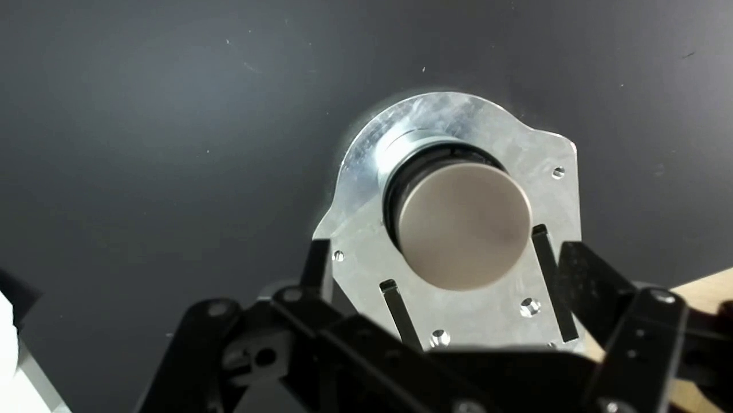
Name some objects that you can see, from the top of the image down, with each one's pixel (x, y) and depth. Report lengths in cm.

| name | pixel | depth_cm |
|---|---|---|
| beige round cylinder | [463, 226] | 16.6 |
| silver metal plate | [516, 308] | 31.1 |

